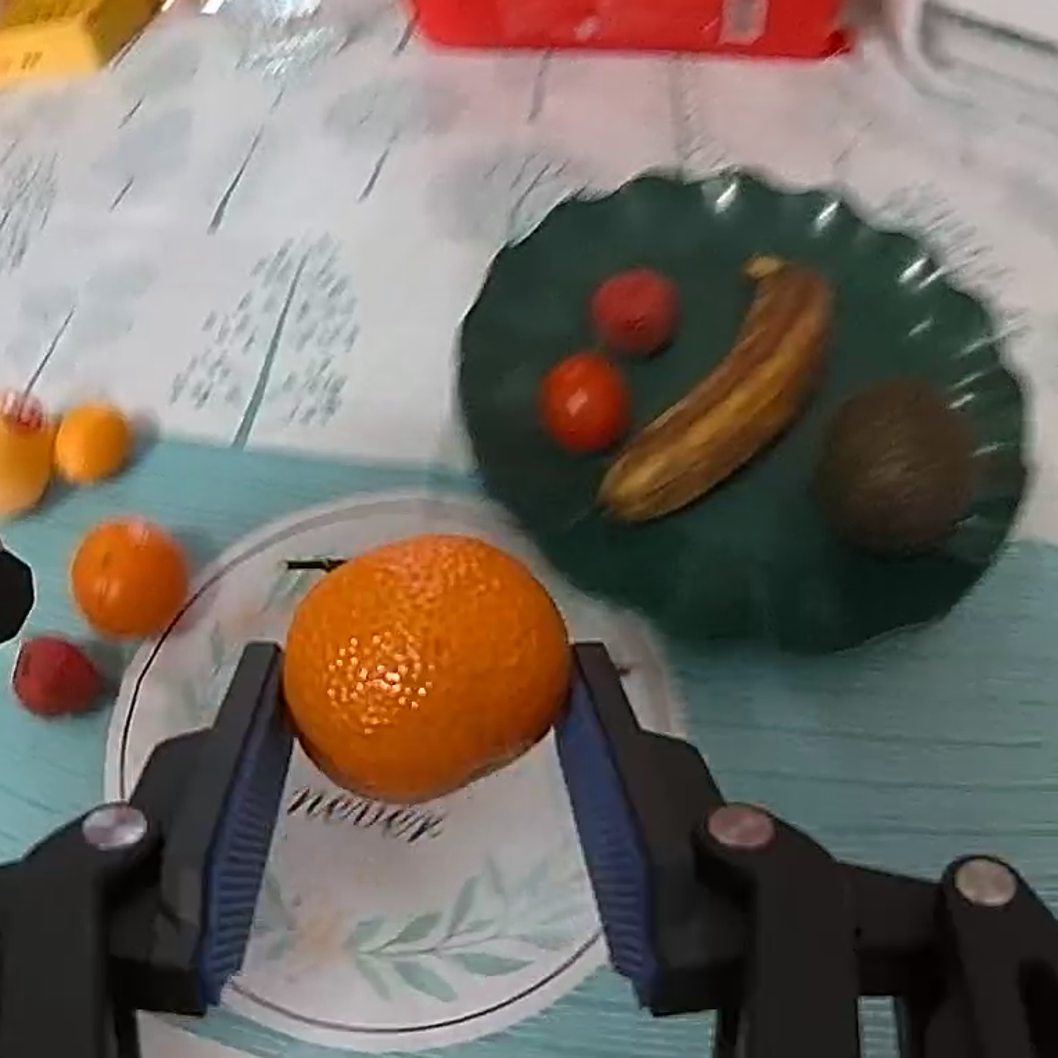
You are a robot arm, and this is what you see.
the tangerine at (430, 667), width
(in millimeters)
Somewhere near 38 mm.

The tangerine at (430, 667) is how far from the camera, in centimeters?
Maybe 10 cm.

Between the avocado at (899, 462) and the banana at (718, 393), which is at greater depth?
The banana, I'd say.

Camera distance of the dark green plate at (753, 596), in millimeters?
It's 278 mm away.

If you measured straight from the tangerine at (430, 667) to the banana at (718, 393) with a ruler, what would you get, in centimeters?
roughly 22 cm

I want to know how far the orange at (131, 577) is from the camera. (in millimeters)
It's about 291 mm away.

